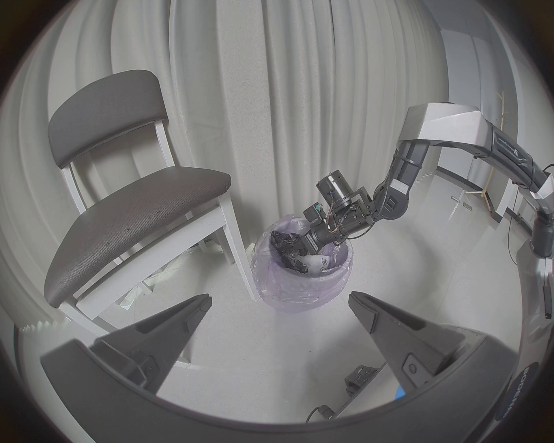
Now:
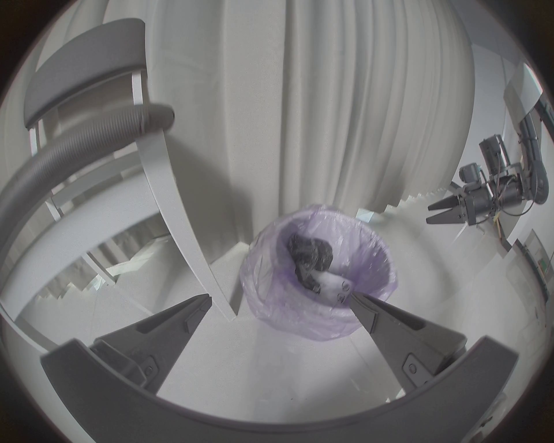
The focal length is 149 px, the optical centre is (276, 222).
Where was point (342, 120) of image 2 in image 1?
[315, 146]
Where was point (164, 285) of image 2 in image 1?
[197, 285]
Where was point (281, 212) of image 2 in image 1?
[280, 214]
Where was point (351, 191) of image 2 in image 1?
hidden
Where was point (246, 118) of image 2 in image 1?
[249, 155]
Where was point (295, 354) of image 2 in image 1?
[306, 316]
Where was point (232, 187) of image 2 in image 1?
[244, 203]
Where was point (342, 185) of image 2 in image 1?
hidden
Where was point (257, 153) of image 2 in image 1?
[259, 178]
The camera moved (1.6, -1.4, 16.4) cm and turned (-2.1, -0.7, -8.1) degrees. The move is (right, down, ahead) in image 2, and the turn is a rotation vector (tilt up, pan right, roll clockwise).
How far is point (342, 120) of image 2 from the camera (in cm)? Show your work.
Same point in image 1: (315, 146)
Lens distortion: too large to triangulate
Depth ≈ 29.7 cm
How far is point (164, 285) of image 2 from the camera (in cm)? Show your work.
Same point in image 1: (197, 285)
Lens distortion: too large to triangulate
Depth ≈ 39.7 cm
